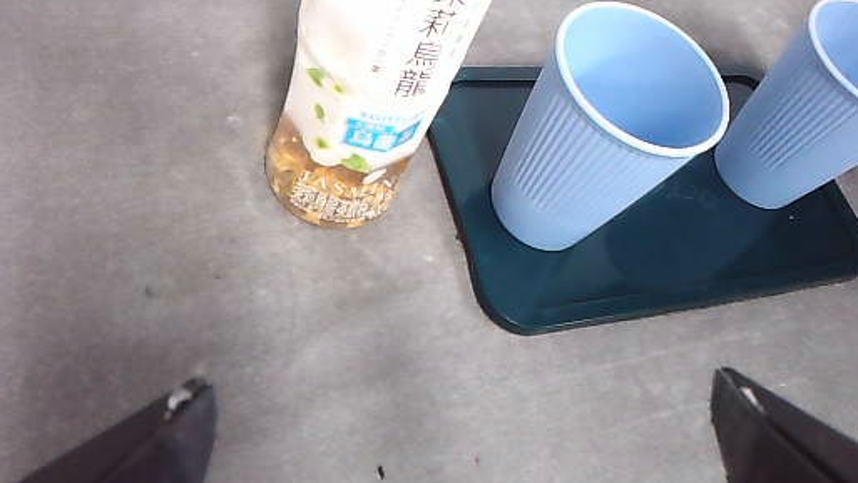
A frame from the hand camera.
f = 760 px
Hooking the tray at column 689, row 246 and towing it leftward across the picture would take it which way, away from the centre or toward the centre?
Toward the centre
If this photo were mirrored side-to-side, on which side of centre would the tray at column 689, row 246 be: left or right?
Left
